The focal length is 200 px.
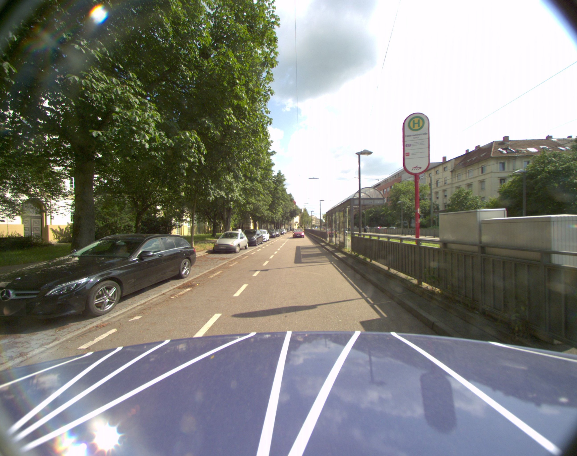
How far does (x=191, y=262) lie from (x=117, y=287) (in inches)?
117

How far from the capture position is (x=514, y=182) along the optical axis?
2255 centimetres

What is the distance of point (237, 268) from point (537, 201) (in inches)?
1249

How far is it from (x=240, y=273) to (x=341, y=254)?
5.72 meters

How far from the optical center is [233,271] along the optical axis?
8.31 m

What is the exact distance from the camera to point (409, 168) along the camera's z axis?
4.53 metres

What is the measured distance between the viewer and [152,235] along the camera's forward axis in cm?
2745

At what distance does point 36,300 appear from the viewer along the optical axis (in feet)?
10.4

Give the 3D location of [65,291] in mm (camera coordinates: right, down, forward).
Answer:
(-3653, 1002, 3306)

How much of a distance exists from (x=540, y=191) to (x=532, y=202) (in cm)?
254

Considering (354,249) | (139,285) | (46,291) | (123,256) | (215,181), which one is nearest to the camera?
(46,291)

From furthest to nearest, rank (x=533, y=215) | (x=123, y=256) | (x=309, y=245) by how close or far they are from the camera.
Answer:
(x=533, y=215), (x=309, y=245), (x=123, y=256)

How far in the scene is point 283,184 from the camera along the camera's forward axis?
38.7 m

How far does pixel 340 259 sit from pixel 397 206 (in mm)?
39788

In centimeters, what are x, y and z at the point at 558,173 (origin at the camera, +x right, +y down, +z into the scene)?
(2607, -553, 1965)

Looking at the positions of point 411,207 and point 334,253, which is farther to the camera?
point 411,207

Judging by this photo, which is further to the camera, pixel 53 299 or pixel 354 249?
pixel 354 249

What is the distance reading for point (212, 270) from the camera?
852 cm

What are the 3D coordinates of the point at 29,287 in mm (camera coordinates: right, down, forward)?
(-4345, 951, 3384)

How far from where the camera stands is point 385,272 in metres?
6.00

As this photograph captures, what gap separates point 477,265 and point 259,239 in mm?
17291

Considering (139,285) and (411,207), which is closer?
(139,285)

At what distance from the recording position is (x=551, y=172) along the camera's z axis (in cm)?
1942
